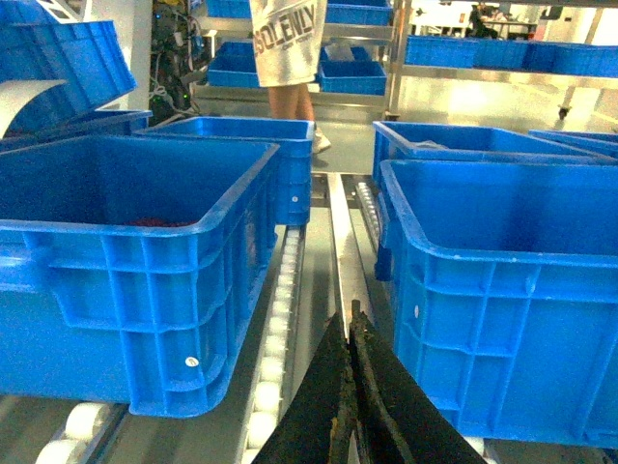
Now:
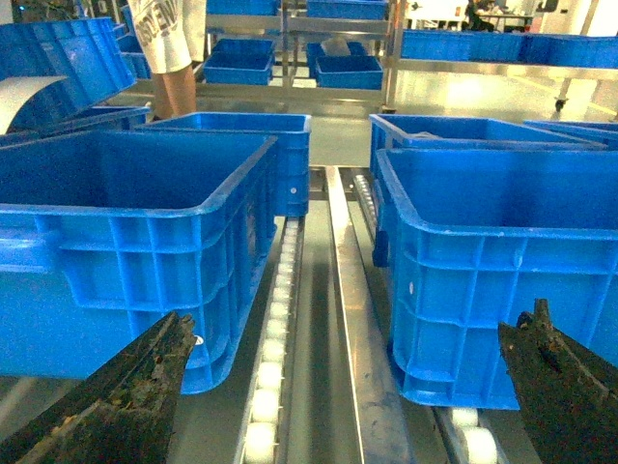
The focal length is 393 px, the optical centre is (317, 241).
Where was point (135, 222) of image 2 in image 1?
[128, 241]
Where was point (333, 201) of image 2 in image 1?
[335, 209]
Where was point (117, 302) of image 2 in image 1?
[109, 322]
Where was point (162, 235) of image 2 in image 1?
[157, 254]
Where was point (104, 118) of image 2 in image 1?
[106, 122]
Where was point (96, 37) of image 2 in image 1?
[98, 40]
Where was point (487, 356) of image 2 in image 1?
[495, 384]
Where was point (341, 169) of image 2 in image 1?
[343, 176]
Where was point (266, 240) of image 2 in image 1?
[267, 250]
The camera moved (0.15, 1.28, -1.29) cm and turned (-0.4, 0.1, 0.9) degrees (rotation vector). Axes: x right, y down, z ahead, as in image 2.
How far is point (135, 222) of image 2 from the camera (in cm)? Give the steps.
In image 1: (128, 241)
Lens distortion: small
Without the rotation = (128, 241) rotated by (0.4, -0.1, -0.9) degrees = (127, 241)
Shift in y = 241 − 222 = 19 px
Pixels from centre = 241 − 241 = 0 px
Depth = (focal length × move down − pixels from centre × move ahead) / shift = (393 × 1.28 − 0 × (-1.29)) / 19 = (503.04 − 0) / 19 = 503.04 / 19 = 26.5 cm
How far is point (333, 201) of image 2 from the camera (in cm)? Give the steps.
In image 1: (335, 209)
Lens distortion: small
Without the rotation = (335, 209) rotated by (0.4, -0.1, -0.9) degrees = (334, 206)
Shift in y = 206 − 201 = 5 px, too small to triangulate
Depth by eye ≈ 80.9 cm
